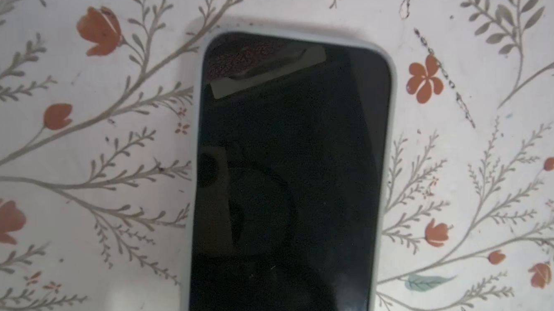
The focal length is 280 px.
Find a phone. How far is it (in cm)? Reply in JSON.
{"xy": [295, 94], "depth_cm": 9.9}
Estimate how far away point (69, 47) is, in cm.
9.5
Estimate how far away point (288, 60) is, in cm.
9.8
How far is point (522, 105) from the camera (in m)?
0.112
